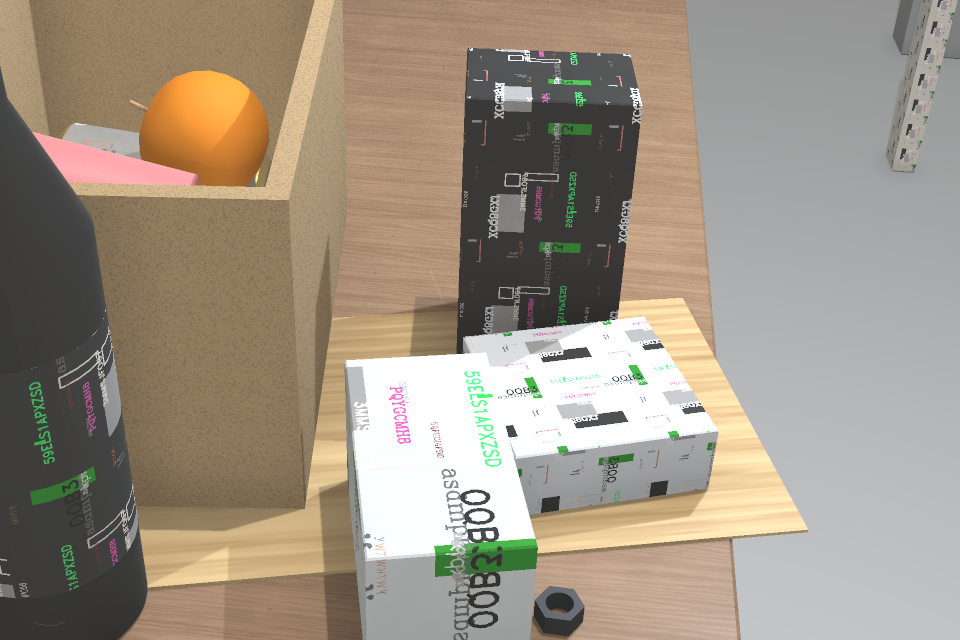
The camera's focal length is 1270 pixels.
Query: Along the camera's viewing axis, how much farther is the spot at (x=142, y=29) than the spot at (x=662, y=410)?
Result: 15.1 centimeters.
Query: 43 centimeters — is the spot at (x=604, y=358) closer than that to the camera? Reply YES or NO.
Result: NO.
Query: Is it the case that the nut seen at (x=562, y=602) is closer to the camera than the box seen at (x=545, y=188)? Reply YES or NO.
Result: YES.
